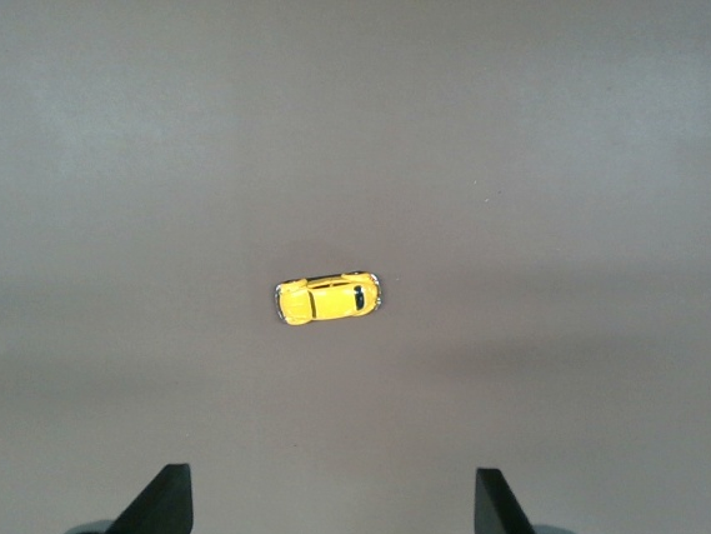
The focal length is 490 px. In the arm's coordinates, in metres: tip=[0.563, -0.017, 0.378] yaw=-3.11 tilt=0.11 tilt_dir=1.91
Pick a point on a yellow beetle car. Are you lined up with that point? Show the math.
Yellow beetle car: at (348, 294)
Going straight down, the gripper lands at: (344, 287)
Offset right in the image ≈ 0.004 m
Offset up in the image ≈ -0.007 m
Image right, in the arm's axes = (cos(yaw), sin(yaw)) = (cos(-3.11), sin(-3.11)) = (-1.000, -0.032)
Image up, in the arm's axes = (-sin(yaw), cos(yaw)) = (0.032, -1.000)
Move = offset right · image right + offset up · image up = 0.004 · (-1.000, -0.032) + (-0.007) · (0.032, -1.000) = (-0.004, 0.007) m
Target = tip + move = (0.563, -0.017) + (-0.004, 0.007) = (0.559, -0.010) m
Length of the move = √((-0.004)² + 0.007²) = 0.008 m
Lined up (within 0.02 m)? 0.008 < 0.02, so yes
